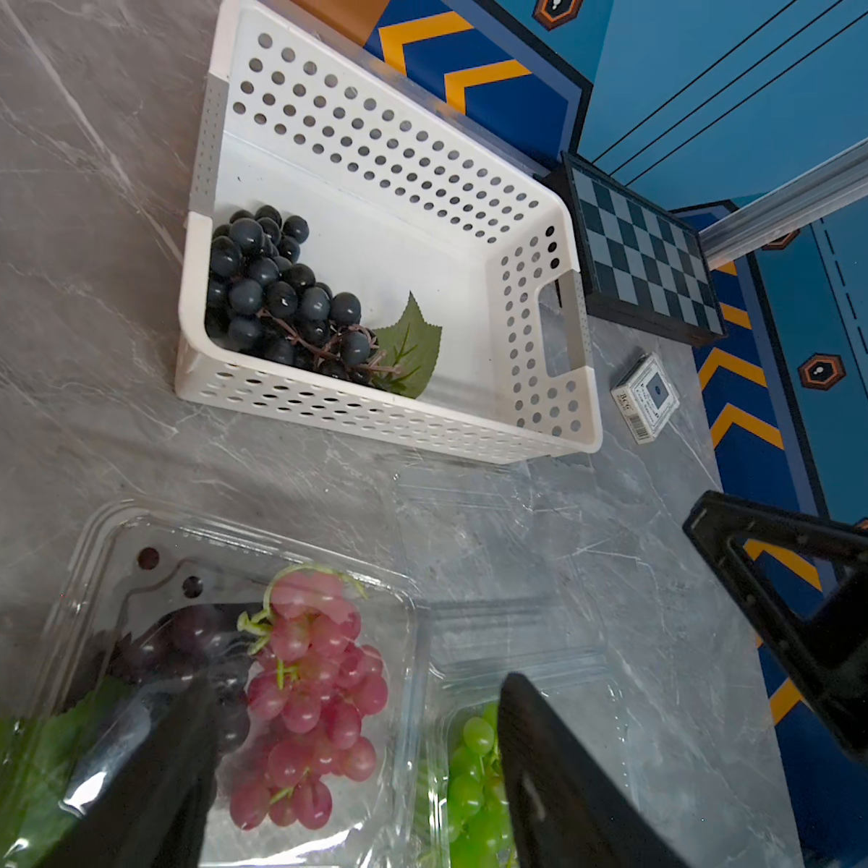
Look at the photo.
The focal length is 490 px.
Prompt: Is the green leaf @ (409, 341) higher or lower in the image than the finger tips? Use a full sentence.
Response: In the image, the green leaf @ (409, 341) appears higher than the finger tips.

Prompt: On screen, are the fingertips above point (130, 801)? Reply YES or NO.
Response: YES.

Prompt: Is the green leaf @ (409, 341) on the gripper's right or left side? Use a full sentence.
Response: To center on the green leaf @ (409, 341), the arm must translate right.

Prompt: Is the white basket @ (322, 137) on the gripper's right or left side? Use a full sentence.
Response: To center on the white basket @ (322, 137), the arm must translate left.

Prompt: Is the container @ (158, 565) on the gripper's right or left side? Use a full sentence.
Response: To center on the container @ (158, 565), the arm must translate left.

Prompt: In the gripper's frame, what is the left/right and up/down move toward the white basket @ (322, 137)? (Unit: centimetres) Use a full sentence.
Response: To line the gripper up with the white basket @ (322, 137) in its own frame, it should move 2.8 cm left and 10.4 cm up.

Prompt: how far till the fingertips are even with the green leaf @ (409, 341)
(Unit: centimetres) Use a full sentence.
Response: The remaining forward travel before the fingers are even with the green leaf @ (409, 341) is 24.8 cm.

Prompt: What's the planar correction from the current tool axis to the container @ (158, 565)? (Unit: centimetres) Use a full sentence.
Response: The alignment correction needed for the container @ (158, 565) in the gripper frame is 7.7 cm left and 3.8 cm down.

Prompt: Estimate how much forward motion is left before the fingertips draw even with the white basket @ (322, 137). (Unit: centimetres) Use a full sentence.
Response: The forward distance from the fingertips along the tool axis to the white basket @ (322, 137) is 33.2 cm.

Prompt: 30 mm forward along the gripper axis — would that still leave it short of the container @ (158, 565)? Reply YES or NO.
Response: YES

